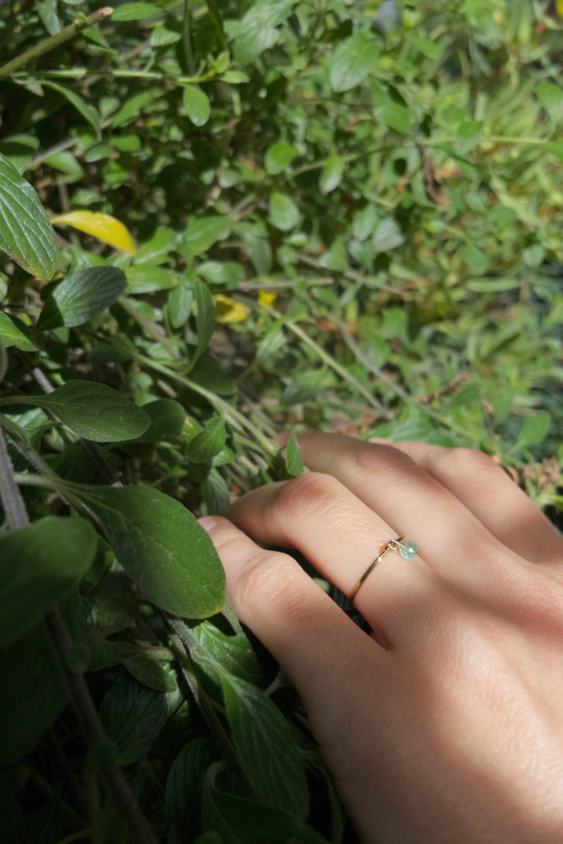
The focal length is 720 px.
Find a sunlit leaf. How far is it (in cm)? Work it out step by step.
Pixel: (100, 228)
Edge pixels: (51, 217), (134, 243)
Span in the image = √((134 − 51)² + (243 − 217)²) = 87 px
True span ≈ 2.4 cm
Distance = focal length × true span / span in the image = 720 × 2.4 / 87 = 19.9 cm
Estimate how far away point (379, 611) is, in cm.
17.2
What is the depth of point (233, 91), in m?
0.217
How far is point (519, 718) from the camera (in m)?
0.155
